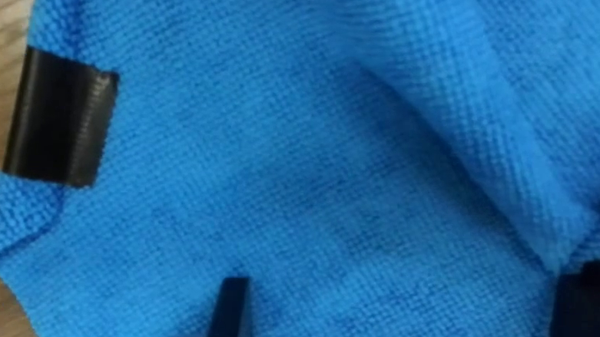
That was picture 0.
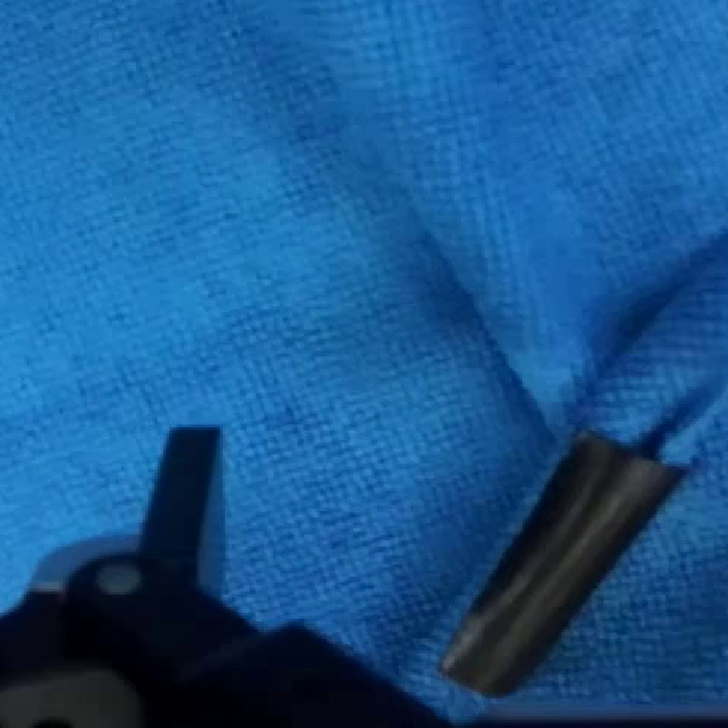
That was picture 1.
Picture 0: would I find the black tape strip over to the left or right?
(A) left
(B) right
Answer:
(A)
